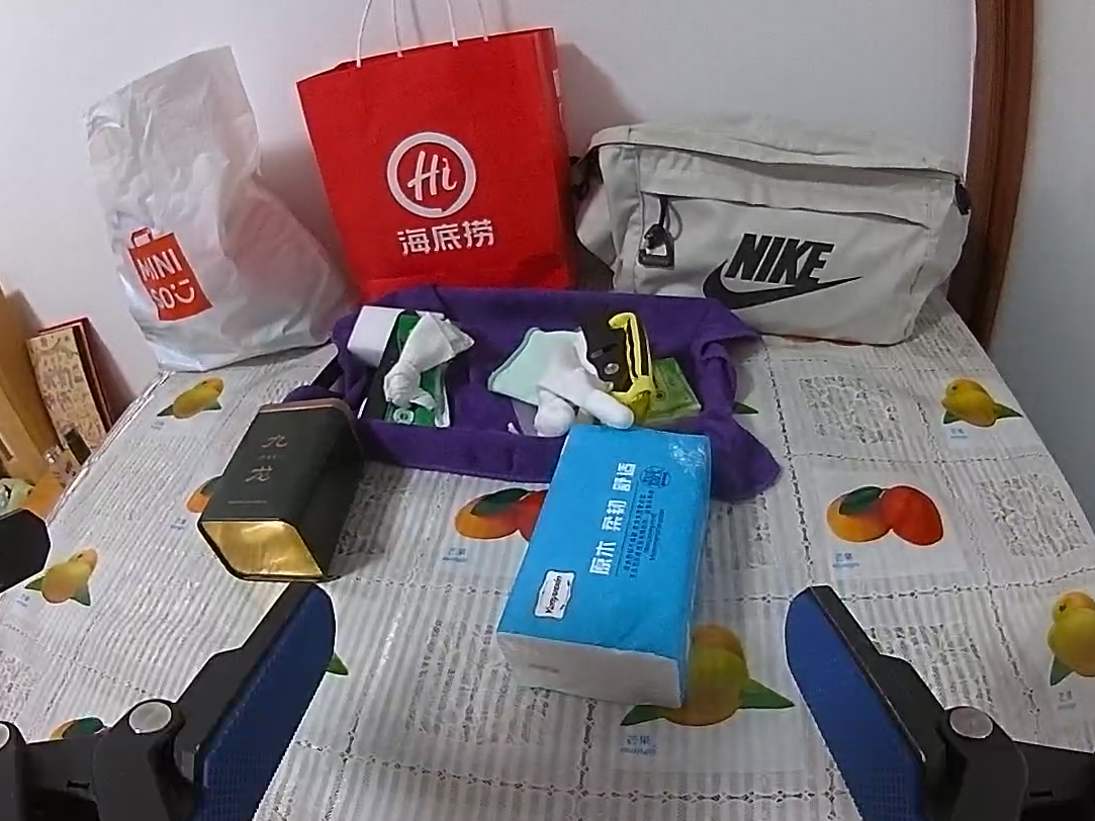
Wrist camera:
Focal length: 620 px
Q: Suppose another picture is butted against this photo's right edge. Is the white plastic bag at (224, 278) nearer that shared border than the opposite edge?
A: No.
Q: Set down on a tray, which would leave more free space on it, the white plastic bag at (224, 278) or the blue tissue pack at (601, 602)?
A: The blue tissue pack.
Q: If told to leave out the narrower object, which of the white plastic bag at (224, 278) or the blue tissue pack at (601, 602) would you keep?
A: The white plastic bag.
